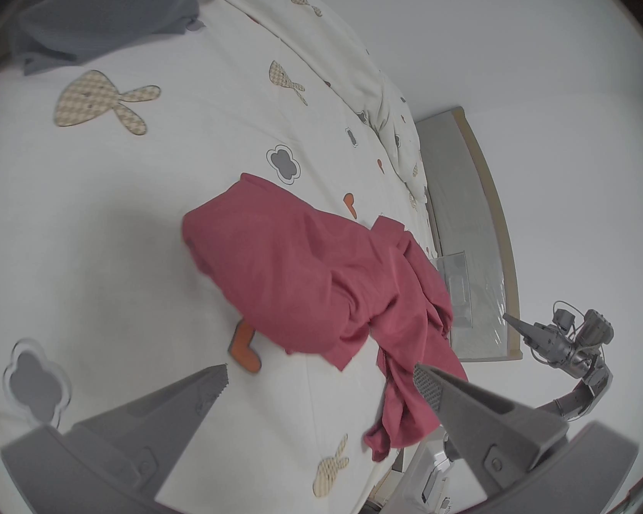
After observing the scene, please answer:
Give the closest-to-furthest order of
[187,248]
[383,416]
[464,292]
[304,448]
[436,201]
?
[187,248] < [304,448] < [383,416] < [464,292] < [436,201]

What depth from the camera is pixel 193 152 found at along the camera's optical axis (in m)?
0.129

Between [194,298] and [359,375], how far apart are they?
23.0 centimetres

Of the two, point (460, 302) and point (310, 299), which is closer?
point (310, 299)

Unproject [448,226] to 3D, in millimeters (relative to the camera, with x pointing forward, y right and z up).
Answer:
(982, 697, 174)

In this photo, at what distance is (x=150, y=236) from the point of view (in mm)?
99

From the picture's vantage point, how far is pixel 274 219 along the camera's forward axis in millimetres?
118

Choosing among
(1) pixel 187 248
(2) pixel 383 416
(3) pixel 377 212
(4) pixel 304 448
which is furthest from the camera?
(3) pixel 377 212

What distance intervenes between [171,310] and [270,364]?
88 millimetres

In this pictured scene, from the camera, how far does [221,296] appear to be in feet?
0.421

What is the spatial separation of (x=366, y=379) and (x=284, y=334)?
0.679 feet

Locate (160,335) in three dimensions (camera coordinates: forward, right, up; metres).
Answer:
(0.092, -0.095, -0.045)

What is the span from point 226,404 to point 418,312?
0.240m

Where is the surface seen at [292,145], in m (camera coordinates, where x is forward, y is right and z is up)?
(0.226, -0.034, 0.137)

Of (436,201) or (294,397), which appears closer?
(294,397)

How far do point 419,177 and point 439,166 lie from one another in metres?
0.553

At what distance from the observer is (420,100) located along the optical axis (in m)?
0.948

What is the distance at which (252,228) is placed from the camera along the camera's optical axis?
10.5cm

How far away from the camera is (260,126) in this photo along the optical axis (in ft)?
0.623

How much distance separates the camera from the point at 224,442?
0.097 m

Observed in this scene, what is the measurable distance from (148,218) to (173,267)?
3.5cm

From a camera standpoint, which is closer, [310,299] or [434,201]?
[310,299]

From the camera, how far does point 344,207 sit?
291mm
